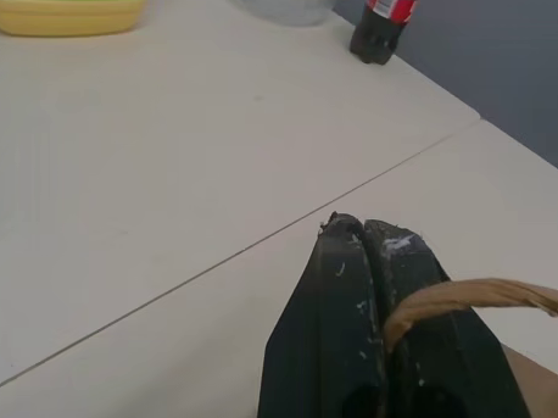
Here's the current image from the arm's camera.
(1) Is pixel (402,174) more remote from the camera than pixel (335,221)? (yes/no)
Solution: Yes.
(2) More than 0.1 m between the camera and pixel (48,286)? (yes/no)
Solution: Yes.
(3) pixel (351,321) or pixel (21,366) nearer to camera
Solution: Pixel (351,321).
(4) Pixel (250,233) and pixel (204,301): which one is nearer to the camera?
Solution: Pixel (204,301).
(5) Roughly how far is pixel (204,301) from pixel (351,321) in the actual scene? No need to be exact.
Solution: Roughly 0.25 m.
(6) Taking depth into account, what's the distance between pixel (48,286) and pixel (250,233)? No need to be exact.
Solution: Roughly 0.13 m.
(7) Please compute the straight-line distance between pixel (21,366) and pixel (402,174). No need to be exact.
Solution: Roughly 0.35 m.
